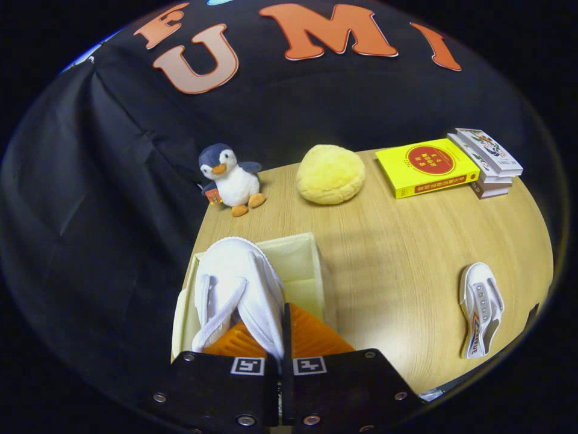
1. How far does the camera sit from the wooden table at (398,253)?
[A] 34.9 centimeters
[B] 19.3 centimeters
[A]
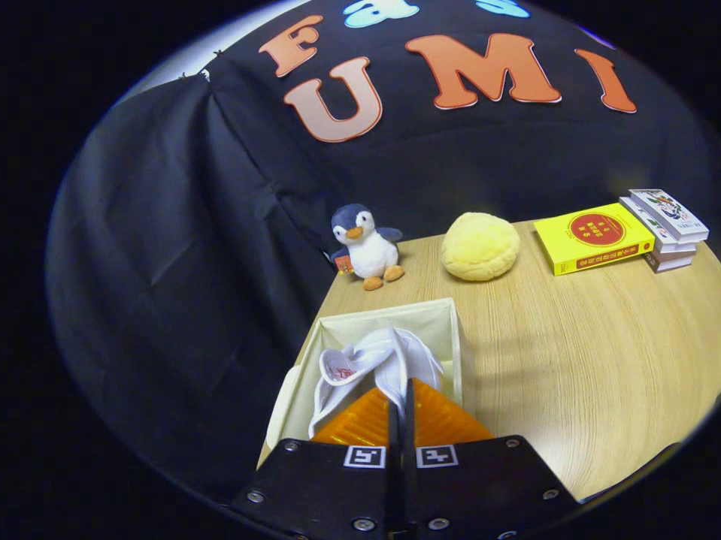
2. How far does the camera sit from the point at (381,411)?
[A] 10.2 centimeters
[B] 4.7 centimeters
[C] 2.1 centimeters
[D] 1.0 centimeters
[A]
